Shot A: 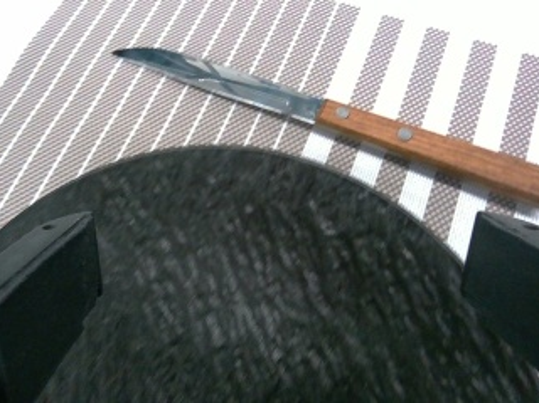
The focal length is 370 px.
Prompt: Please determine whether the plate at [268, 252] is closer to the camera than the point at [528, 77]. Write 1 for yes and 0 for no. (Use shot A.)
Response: 1

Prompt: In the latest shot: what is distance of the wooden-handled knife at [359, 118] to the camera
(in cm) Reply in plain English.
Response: The depth of the wooden-handled knife at [359, 118] is 15.7cm.

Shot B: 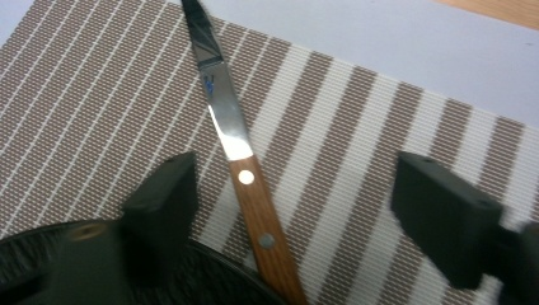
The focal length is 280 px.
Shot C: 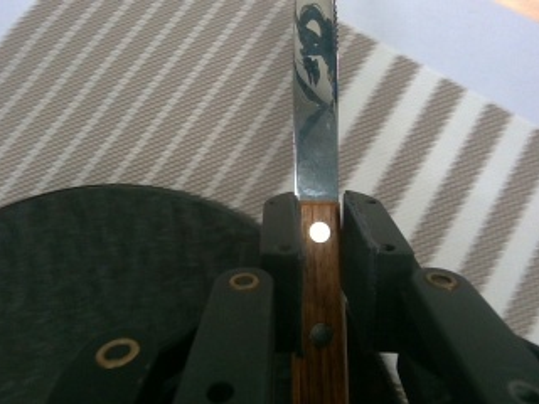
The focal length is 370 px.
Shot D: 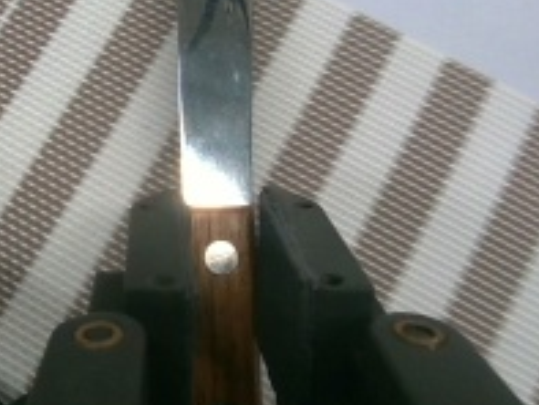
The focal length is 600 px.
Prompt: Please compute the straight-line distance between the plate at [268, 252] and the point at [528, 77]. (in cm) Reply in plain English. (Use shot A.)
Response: Going straight from the plate at [268, 252] to the point at [528, 77] covers 14.9cm.

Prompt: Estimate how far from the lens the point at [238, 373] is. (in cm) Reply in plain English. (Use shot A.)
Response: The camera is separated from the point at [238, 373] by 12.6cm.

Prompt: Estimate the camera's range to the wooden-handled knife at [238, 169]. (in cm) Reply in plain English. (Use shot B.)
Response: As far as I can tell, the wooden-handled knife at [238, 169] is 12.4cm from the camera.

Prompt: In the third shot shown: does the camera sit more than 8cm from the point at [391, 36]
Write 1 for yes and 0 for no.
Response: 1

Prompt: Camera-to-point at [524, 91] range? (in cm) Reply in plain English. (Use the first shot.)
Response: Along the camera's viewing axis, the point at [524, 91] is 17.5cm out.

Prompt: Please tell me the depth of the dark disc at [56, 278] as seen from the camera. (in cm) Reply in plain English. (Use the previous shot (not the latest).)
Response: The dark disc at [56, 278] appears at a camera distance of 13.6cm.

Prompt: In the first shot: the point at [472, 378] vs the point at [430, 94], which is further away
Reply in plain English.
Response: Ranking the point at [472, 378] and the point at [430, 94] by depth, the farther comes out as the point at [430, 94].

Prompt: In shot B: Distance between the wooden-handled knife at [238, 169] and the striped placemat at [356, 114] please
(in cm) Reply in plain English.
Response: The distance of the wooden-handled knife at [238, 169] from the striped placemat at [356, 114] is about 6.1cm.

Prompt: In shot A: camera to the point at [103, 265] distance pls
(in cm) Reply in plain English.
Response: The photo places the point at [103, 265] at a depth of 13.0cm.

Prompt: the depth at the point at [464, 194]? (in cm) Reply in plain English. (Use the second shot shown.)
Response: As far as I can tell, the point at [464, 194] is 6.4cm from the camera.

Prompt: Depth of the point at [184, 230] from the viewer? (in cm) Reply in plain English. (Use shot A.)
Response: The camera is separated from the point at [184, 230] by 13.5cm.

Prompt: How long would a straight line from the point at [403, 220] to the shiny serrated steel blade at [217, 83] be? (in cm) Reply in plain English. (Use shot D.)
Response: The estimated distance from the shiny serrated steel blade at [217, 83] to the point at [403, 220] is 5.4cm.

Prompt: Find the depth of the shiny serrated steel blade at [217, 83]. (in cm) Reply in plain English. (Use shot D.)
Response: The camera is separated from the shiny serrated steel blade at [217, 83] by 9.8cm.

